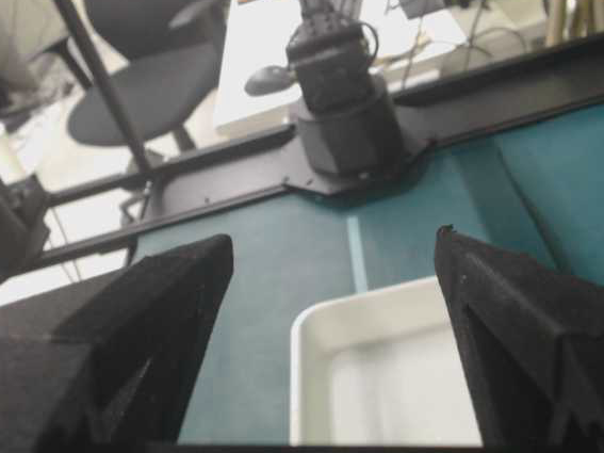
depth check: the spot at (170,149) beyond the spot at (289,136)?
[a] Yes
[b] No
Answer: [a]
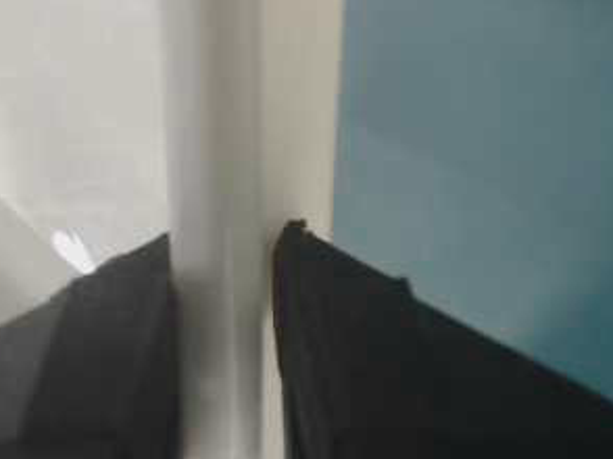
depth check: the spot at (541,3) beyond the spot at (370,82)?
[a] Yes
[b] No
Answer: [b]
